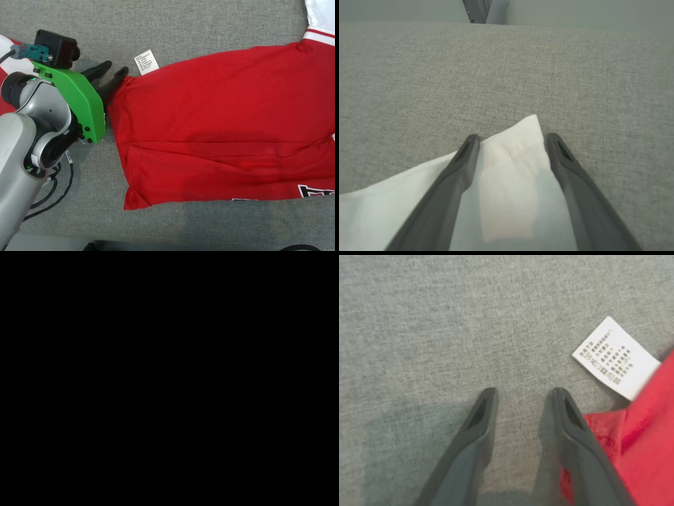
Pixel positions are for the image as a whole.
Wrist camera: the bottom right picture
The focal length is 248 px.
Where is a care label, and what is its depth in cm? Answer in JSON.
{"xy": [616, 358], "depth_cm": 10.8}
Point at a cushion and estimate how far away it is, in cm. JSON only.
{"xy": [345, 334], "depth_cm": 8.3}
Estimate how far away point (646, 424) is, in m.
0.111
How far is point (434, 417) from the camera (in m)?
0.087
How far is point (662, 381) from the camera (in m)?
0.114
